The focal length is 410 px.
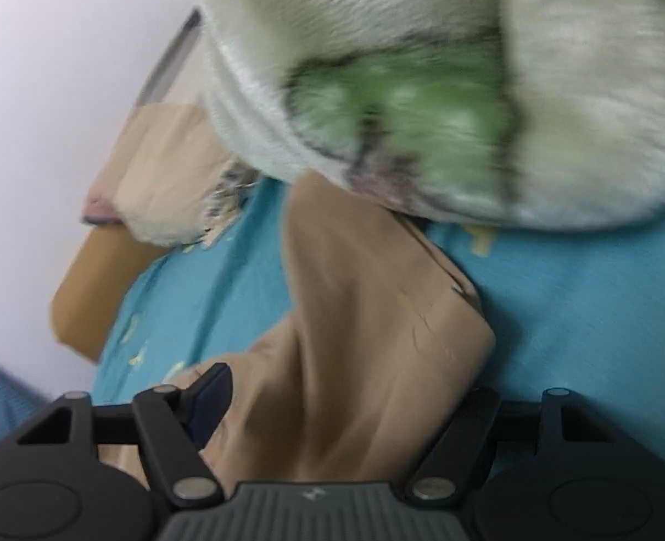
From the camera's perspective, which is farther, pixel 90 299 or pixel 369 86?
pixel 90 299

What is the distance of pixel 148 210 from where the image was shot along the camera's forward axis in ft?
1.84

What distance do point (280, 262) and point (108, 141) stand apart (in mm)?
735

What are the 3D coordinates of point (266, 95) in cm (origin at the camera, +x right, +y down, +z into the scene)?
(-2.1, -5.6, 12.1)

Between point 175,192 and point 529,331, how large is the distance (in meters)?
0.54

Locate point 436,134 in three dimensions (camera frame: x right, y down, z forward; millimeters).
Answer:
(26, -33, 95)

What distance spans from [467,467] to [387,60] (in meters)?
0.09

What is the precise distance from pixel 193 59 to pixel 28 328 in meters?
0.83

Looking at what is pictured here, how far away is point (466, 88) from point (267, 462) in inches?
4.88

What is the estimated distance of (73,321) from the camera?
2.546 feet

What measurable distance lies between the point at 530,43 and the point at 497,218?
50 mm

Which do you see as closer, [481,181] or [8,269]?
[481,181]

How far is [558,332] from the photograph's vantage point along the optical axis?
0.09m

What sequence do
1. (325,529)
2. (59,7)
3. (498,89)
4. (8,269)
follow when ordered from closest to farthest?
(325,529) → (498,89) → (59,7) → (8,269)

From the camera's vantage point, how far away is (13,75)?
0.66 m

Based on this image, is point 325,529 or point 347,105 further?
point 347,105

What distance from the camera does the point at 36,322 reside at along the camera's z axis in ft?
2.90

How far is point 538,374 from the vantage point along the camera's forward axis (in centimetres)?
9.4

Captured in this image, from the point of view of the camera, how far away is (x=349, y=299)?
13.3 cm

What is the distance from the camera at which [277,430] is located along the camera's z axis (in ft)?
0.41

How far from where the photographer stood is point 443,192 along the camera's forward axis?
0.349 feet

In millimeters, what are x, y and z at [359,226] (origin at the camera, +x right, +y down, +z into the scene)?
(10, -15, 141)

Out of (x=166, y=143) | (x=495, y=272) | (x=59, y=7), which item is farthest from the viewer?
(x=59, y=7)
